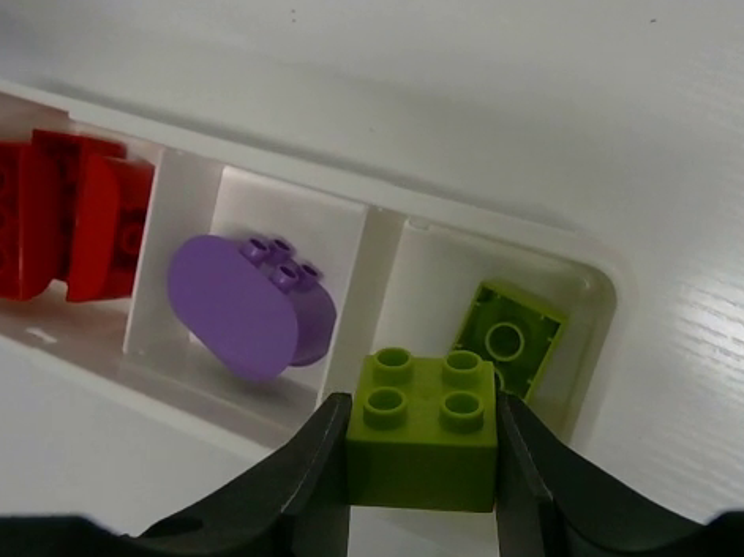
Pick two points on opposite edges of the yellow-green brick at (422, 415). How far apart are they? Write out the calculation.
Physical size ≈ 3.4 cm
Endpoints: (418, 507), (425, 359)
Size in the image = √((425 − 418)² + (507 − 359)²) = 148 px
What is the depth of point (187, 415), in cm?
21.1
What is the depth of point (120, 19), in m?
0.279
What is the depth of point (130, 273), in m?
0.265
